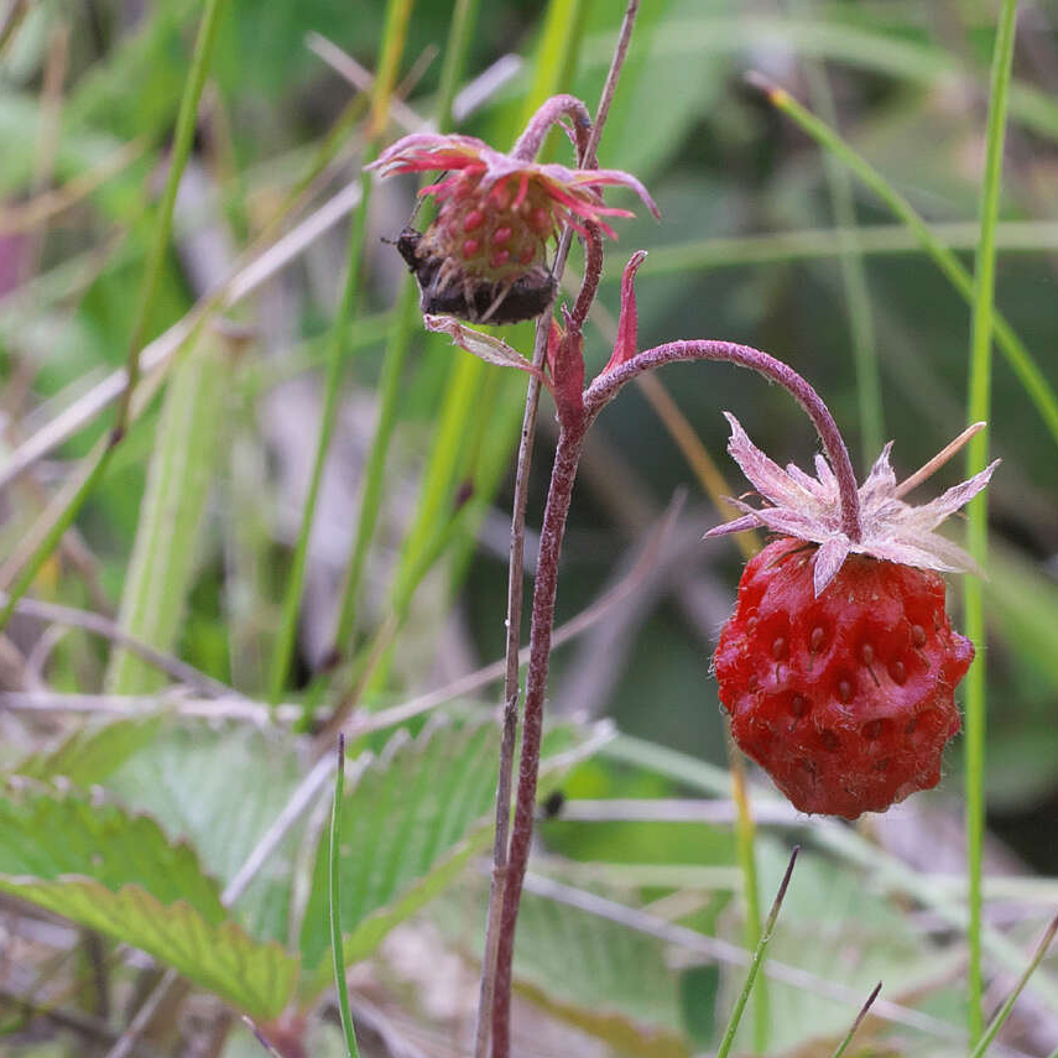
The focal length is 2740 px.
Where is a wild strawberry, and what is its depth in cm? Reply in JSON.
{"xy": [844, 636], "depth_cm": 13.4}
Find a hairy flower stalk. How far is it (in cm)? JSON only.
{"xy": [790, 509], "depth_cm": 13.9}
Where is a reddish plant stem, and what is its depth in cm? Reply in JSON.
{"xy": [514, 895], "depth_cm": 14.3}
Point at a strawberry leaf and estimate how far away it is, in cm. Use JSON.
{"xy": [110, 881], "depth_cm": 16.6}
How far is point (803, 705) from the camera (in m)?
0.133
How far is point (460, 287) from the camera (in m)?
0.130
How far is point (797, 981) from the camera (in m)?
0.203
